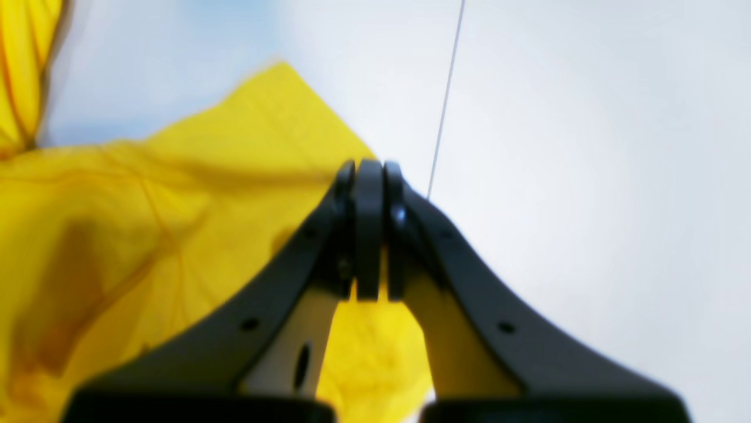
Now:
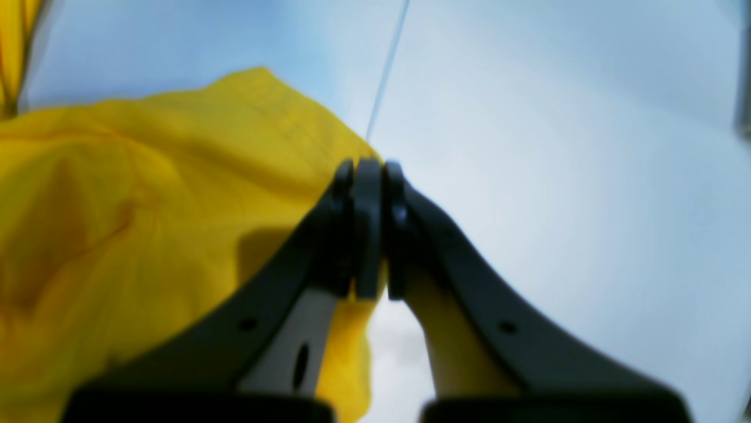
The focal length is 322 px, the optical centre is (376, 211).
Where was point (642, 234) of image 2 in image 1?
[745, 223]
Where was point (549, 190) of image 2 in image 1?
[637, 184]
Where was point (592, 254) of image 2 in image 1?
[690, 250]
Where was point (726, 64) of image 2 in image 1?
out of view
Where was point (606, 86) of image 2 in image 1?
[690, 62]
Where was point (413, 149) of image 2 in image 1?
[484, 154]
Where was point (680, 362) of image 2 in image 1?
out of view
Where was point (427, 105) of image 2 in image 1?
[495, 104]
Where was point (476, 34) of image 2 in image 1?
[541, 21]
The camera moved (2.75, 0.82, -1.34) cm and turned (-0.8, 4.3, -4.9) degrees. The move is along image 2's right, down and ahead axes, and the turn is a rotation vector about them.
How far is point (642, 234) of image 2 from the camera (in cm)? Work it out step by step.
In image 1: (745, 223)
Lens distortion: too large to triangulate
Depth ~ 24.5 cm
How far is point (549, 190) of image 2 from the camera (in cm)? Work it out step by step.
In image 1: (637, 184)
Lens distortion: small
Without the rotation = (637, 184) rotated by (0.8, -4.3, 4.9) degrees = (601, 201)
Disparity in x = 601 - 549 = 52 px
Pixels from centre = 601 - 376 = 225 px
Depth = (focal length * move right - pixels from centre * move ahead) / disparity = (322 * 2.75 - 225 * (-1.34)) / 52 = (885.5 - (-301.5)) / 52 = 1187 / 52 = 22.8 cm
